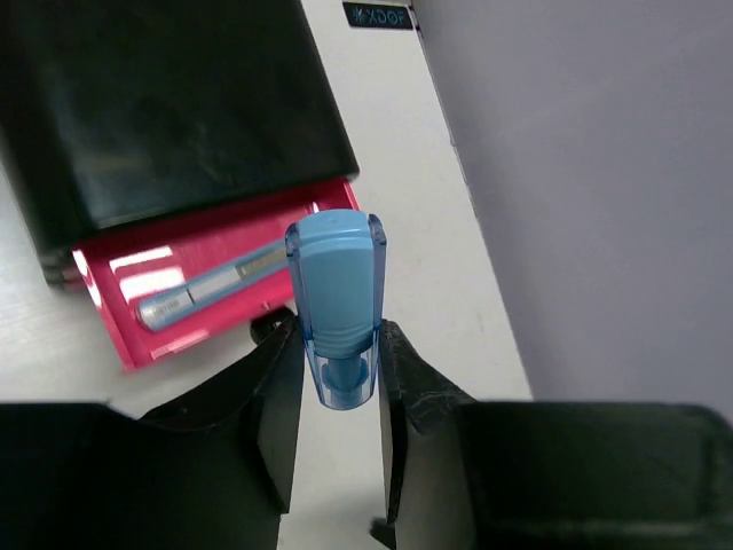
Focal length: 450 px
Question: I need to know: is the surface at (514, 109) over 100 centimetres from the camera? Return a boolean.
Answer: False

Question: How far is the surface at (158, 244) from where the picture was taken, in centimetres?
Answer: Looks like 26.2 centimetres.

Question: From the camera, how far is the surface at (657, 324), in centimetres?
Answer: The depth is 52.0 centimetres.

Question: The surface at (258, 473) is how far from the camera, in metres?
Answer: Roughly 0.081 metres.

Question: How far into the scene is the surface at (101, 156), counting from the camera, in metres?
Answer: 0.214 metres, roughly.

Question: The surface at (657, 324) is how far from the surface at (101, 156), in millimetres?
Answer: The distance is about 576 millimetres.

